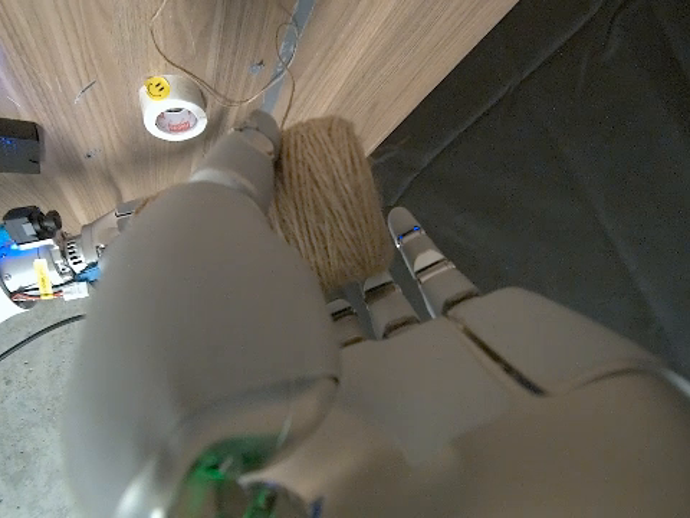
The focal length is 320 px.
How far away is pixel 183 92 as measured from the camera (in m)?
0.316

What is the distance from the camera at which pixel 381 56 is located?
0.408 m

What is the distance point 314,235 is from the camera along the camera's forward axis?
11.7cm

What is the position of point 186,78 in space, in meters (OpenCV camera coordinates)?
(-0.167, -0.173, 0.321)

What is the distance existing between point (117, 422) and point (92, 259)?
351 millimetres

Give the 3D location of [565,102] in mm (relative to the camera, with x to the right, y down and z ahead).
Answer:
(233, -153, 378)

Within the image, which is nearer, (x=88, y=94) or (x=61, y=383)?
(x=88, y=94)

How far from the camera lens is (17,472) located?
573mm

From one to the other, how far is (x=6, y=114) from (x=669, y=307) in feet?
2.162

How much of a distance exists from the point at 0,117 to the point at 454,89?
0.540 metres

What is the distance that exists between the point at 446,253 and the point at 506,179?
0.479ft

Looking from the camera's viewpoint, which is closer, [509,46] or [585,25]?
[585,25]

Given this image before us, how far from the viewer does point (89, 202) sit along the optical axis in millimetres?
458

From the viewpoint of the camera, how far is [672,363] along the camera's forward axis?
344 mm

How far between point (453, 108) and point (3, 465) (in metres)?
1.036

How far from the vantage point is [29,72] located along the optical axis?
0.255 meters

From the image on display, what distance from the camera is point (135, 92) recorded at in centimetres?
31.6

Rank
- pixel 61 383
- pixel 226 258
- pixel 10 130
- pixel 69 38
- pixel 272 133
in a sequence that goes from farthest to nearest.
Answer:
pixel 61 383, pixel 10 130, pixel 69 38, pixel 272 133, pixel 226 258

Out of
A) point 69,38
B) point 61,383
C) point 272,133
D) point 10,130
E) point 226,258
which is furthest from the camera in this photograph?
point 61,383

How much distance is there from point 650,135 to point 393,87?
284mm

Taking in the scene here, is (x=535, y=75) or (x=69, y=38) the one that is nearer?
(x=69, y=38)

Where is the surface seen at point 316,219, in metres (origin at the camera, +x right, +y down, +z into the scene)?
(-0.011, -0.013, 0.117)

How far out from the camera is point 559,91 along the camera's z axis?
380 mm
